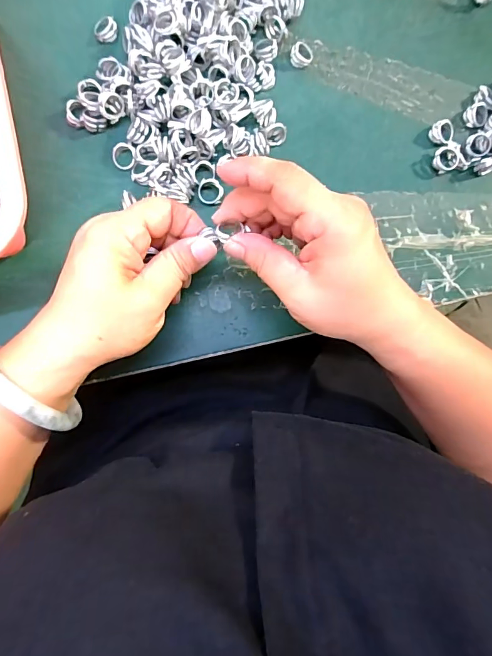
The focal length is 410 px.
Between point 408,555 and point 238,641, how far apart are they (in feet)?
0.229

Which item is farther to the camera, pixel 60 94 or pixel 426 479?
pixel 60 94

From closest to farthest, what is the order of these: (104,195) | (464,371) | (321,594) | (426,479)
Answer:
1. (321,594)
2. (426,479)
3. (464,371)
4. (104,195)

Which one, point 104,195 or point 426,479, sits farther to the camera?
point 104,195

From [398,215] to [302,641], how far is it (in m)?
0.265

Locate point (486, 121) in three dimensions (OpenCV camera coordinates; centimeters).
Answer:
(18.5, -15.9, 31.1)

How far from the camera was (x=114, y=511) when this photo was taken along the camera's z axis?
7.17 inches

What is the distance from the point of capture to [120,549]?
0.543 ft

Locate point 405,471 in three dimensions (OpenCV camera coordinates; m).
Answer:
(0.074, 0.066, 0.198)

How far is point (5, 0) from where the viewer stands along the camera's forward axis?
0.985 ft

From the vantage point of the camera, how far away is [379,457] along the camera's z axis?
20.6 cm

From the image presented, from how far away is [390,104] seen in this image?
312mm

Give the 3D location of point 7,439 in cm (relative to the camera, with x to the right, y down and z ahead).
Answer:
(-12.5, 5.8, 22.0)

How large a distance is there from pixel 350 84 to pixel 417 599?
0.327m

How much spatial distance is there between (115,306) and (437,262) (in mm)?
231

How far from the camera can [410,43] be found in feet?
1.037

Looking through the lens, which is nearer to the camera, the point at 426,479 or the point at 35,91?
the point at 426,479

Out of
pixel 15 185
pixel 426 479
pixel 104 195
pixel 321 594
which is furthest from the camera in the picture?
pixel 104 195

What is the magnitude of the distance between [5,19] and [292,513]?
0.392m

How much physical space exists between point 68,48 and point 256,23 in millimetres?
145

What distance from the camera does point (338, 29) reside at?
31.5 cm

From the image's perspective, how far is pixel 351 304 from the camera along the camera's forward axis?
8.35 inches

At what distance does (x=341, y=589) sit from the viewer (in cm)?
16.0
